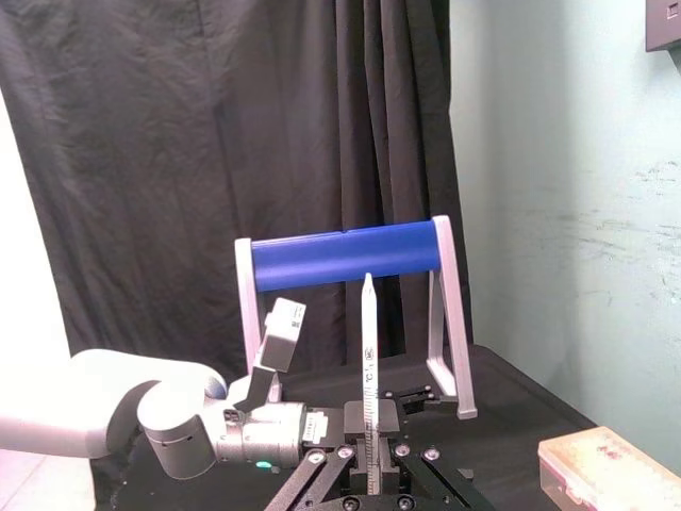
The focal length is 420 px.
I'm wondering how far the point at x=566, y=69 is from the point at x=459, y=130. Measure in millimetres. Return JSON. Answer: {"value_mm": 486}
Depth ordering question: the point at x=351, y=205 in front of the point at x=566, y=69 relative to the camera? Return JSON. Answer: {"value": false}
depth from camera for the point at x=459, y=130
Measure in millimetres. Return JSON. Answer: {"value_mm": 1325}
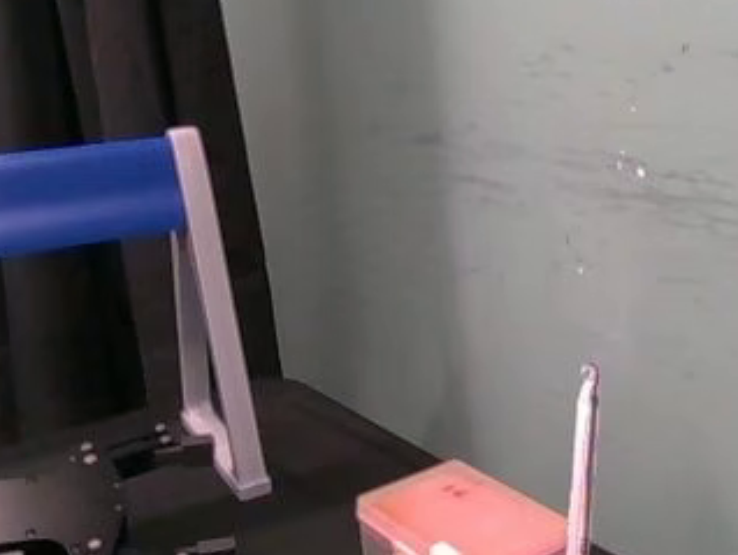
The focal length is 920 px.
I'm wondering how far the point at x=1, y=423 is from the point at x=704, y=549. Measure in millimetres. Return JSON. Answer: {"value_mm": 873}
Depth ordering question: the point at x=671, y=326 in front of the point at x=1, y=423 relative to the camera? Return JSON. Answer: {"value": true}
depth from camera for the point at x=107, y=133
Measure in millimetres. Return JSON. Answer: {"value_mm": 1012}
